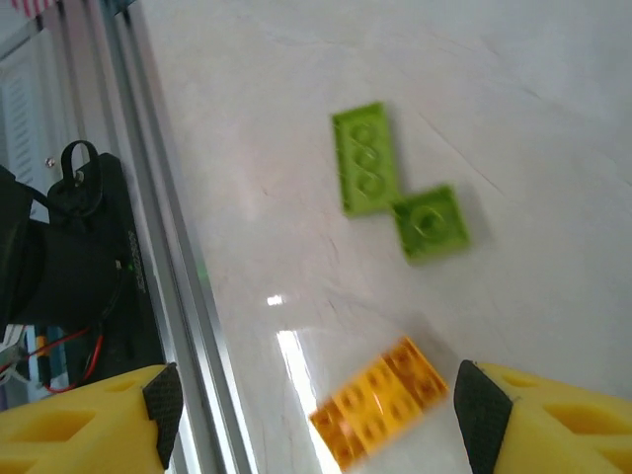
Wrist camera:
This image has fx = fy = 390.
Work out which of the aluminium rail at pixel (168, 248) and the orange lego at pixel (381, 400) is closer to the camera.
Should be the orange lego.

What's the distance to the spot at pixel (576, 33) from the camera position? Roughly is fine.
Looks like 204 mm.

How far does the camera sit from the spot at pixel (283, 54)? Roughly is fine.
About 271 mm from the camera.

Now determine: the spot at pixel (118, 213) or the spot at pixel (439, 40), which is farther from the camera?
The spot at pixel (118, 213) lies farther out.

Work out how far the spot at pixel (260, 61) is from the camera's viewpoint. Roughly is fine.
Estimated at 277 mm.

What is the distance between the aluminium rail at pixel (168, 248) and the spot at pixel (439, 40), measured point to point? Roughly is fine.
Estimated: 221 mm.

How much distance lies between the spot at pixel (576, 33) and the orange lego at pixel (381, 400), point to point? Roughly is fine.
It comes to 215 mm.

